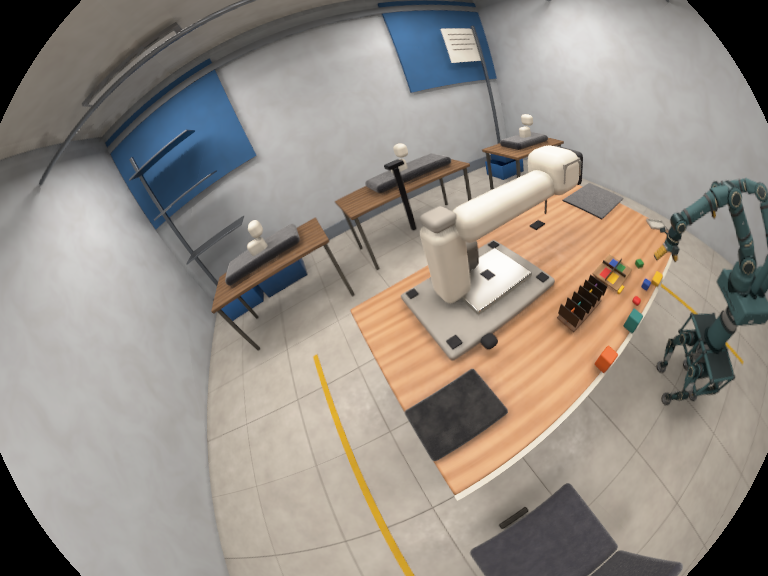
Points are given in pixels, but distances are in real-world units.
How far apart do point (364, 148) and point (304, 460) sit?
362.9 cm

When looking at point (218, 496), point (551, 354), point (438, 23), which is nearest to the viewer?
point (551, 354)

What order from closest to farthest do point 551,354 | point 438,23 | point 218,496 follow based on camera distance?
point 551,354, point 218,496, point 438,23

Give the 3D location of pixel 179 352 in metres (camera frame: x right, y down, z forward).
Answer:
(-2.260, 0.713, 2.074)

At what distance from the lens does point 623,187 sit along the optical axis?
2.232 meters

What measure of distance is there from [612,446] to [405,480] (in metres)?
1.327

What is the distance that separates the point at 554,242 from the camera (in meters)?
1.163

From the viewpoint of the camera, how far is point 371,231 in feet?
11.218

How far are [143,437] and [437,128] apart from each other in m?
5.107

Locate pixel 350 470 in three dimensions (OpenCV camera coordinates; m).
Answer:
(-0.221, 1.205, 1.350)

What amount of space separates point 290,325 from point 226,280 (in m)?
0.846

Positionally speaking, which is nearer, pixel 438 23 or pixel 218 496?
pixel 218 496

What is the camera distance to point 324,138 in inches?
112.41

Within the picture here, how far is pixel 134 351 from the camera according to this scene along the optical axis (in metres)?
1.419

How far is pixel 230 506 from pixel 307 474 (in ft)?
2.853

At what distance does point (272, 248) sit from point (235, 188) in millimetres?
1458

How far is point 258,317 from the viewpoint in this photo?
111.83 inches

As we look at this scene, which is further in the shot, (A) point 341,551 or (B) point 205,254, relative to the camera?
(B) point 205,254

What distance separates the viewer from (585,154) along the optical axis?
8.436 feet

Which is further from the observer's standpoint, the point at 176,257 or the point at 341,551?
the point at 176,257

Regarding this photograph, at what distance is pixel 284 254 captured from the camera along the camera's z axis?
7.102ft

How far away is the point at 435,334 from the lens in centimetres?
98.6

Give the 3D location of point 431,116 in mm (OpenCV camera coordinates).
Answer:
(730, -2634, 3200)
